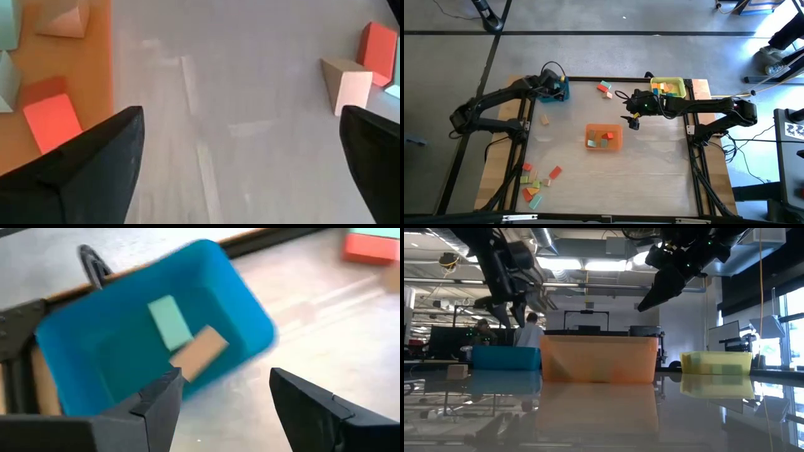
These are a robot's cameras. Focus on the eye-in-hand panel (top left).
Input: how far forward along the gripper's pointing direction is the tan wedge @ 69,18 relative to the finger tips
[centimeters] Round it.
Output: ~16 centimeters
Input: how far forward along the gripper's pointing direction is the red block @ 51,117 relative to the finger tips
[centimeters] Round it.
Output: ~10 centimeters
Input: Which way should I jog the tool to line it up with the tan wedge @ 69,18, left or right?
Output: Left
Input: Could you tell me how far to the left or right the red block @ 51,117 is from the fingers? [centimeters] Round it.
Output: 12 centimeters left
